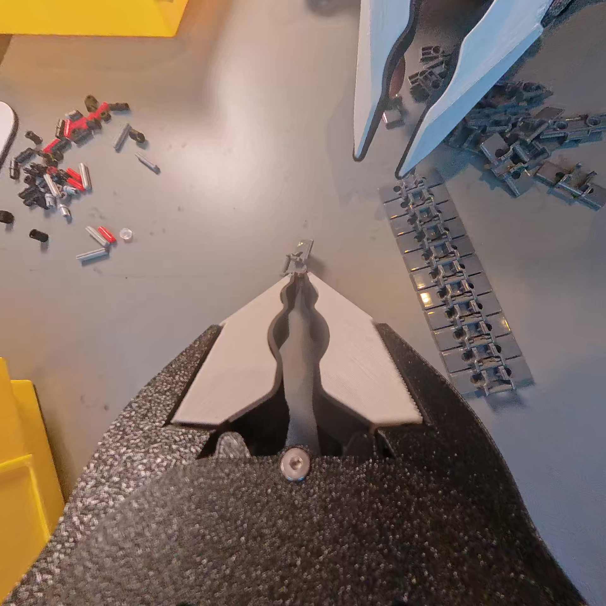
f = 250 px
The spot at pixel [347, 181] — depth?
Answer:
I'd estimate 172 mm.
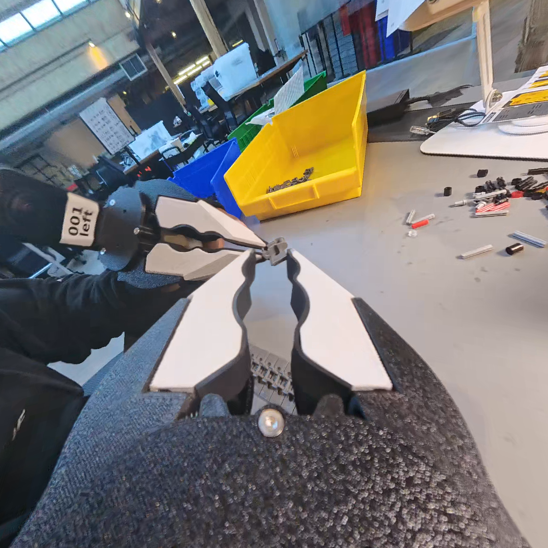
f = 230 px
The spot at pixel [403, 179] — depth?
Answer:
I'd estimate 330 mm.
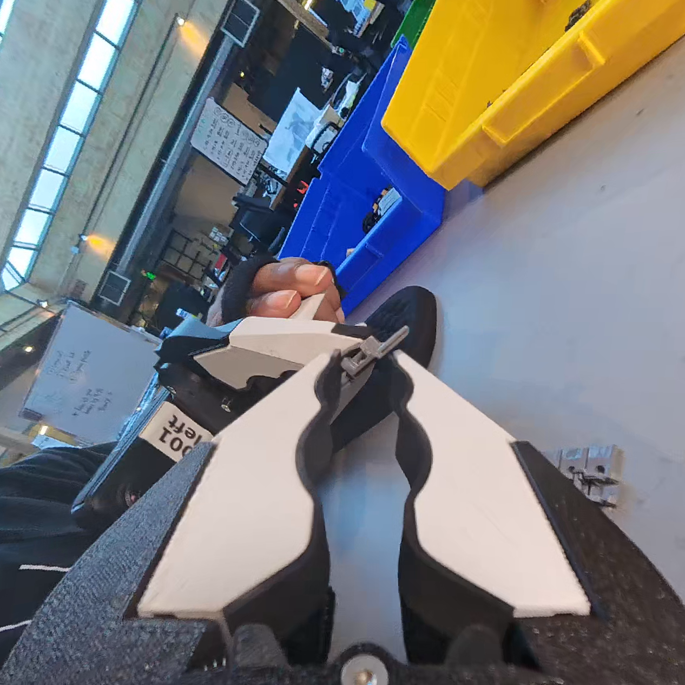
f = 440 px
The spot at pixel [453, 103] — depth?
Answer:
I'd estimate 414 mm.
